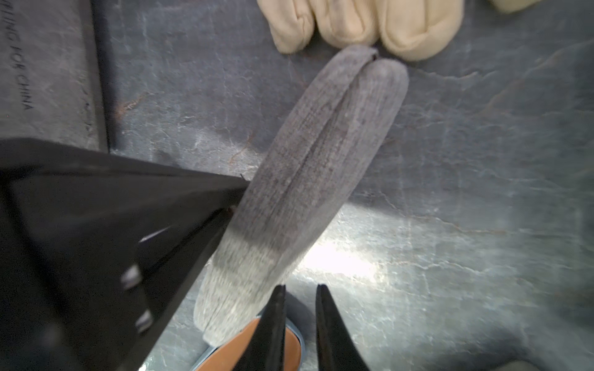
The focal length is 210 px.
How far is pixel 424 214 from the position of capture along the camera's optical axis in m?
0.12

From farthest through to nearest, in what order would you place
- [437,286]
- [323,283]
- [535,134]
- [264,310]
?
[323,283]
[437,286]
[535,134]
[264,310]

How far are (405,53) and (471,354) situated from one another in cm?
16.9

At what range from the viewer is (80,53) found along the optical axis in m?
0.14

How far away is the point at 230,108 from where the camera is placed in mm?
142

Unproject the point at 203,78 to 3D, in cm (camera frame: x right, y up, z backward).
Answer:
(-6.5, 6.6, -14.3)

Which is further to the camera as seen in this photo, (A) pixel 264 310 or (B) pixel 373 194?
(B) pixel 373 194

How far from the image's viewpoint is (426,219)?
12.1cm

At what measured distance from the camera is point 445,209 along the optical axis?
117 millimetres

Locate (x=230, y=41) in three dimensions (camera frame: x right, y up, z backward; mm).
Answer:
(-43, 82, -132)

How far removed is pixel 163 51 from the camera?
14.8cm

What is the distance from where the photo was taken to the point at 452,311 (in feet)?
0.42

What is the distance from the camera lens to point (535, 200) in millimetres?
104

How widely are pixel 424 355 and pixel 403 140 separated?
0.13 meters

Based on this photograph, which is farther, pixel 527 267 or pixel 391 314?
pixel 391 314

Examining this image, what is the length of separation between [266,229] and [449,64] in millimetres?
115

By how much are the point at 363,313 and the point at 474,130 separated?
12.4cm
